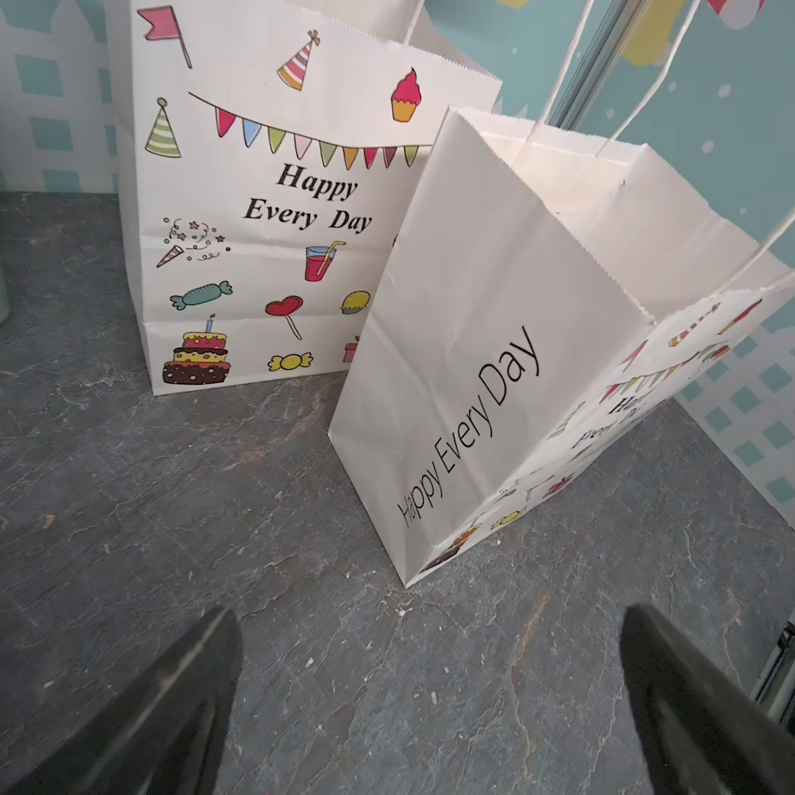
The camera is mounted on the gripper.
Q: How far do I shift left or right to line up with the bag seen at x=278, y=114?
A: 3.1 inches left
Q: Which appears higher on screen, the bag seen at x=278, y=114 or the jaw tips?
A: the bag seen at x=278, y=114
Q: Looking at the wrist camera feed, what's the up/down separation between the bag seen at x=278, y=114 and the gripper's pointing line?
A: 4.0 inches up
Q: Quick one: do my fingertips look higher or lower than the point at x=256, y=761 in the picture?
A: higher
